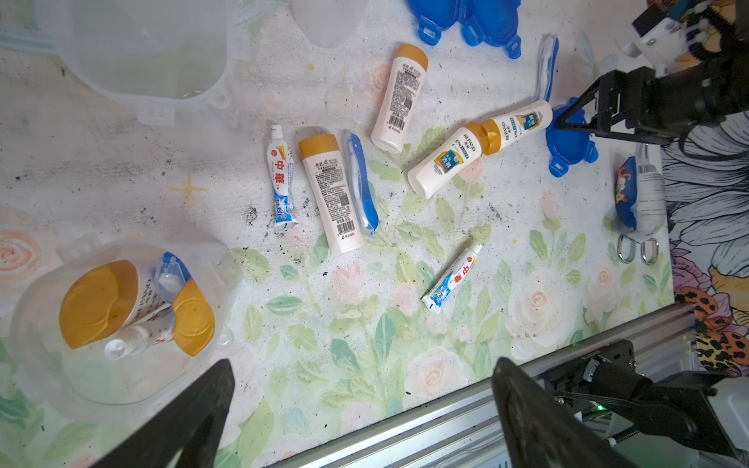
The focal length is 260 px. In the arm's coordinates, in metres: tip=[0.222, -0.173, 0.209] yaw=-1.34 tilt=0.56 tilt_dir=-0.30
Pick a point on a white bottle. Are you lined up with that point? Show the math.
White bottle: pixel (409, 62)
Going straight down, the gripper lands at: (311, 278)
Gap right in the image ≈ 0.112 m
Gap up in the image ≈ 0.233 m
Image right, in the arm's axes = (cos(yaw), sin(yaw)) = (cos(-1.34), sin(-1.34)) = (0.229, -0.973)
Image up, in the arm's axes = (-sin(yaw), cos(yaw)) = (0.973, 0.229)
Move = gap right * image right + gap up * image up = 0.112 * (0.229, -0.973) + 0.233 * (0.973, 0.229) = (0.252, -0.056) m
Goal = tip + move = (0.222, -0.173) + (0.252, -0.056) = (0.474, -0.229) m
Length of the move = sqrt(0.252^2 + (-0.056)^2) = 0.258 m
Lined up (within 0.02 m)? 0.258 >= 0.02, so no
